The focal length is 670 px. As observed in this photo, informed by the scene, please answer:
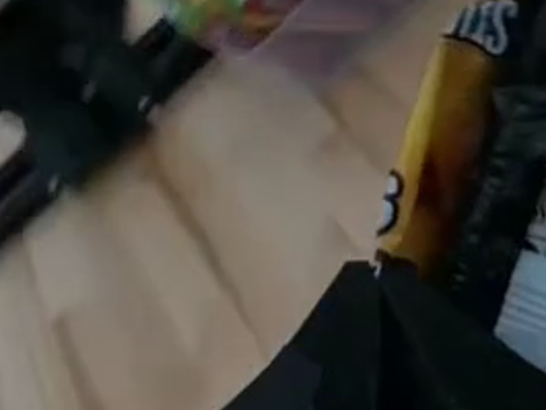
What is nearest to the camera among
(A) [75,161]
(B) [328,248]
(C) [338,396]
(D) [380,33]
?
(C) [338,396]

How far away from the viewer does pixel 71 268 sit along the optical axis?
22.90 inches

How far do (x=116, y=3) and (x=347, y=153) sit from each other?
244 mm

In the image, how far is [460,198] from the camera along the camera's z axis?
0.130m

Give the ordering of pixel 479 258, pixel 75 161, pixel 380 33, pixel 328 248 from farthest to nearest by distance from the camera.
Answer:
1. pixel 75 161
2. pixel 380 33
3. pixel 328 248
4. pixel 479 258

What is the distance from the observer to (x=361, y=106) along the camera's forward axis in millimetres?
498

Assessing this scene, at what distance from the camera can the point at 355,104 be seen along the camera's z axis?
19.80 inches

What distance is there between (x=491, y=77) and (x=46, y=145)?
1.794 feet

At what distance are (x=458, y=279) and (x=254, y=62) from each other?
14.47 inches

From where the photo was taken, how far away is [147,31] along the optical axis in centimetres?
66.1

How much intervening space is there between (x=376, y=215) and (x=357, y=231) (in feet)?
0.055

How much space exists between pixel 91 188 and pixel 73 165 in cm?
2.7

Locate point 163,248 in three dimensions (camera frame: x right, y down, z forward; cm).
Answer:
(-8.5, 3.4, 53.8)

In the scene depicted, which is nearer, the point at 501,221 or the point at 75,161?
the point at 501,221

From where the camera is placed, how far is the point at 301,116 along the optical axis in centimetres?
52.4

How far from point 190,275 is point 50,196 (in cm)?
20.0

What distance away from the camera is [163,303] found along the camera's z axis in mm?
511

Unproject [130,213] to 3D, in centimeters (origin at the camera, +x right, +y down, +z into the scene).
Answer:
(-11.9, 0.6, 57.3)

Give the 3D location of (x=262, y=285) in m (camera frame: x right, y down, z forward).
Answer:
(-0.006, 0.056, 0.472)

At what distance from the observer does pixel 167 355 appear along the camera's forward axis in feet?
1.601

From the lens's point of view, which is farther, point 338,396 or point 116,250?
point 116,250

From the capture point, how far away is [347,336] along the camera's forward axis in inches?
3.00

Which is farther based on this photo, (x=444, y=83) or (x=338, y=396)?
(x=444, y=83)
